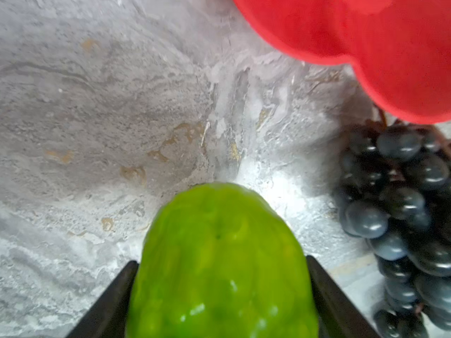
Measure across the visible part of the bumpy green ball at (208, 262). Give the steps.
Real span ≈ 5.3 cm
Edge pixels: (140, 262), (305, 262)
Span in pixels = 305 − 140 = 165 px
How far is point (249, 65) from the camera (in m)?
0.146
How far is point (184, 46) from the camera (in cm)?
13.8
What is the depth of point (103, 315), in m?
0.067
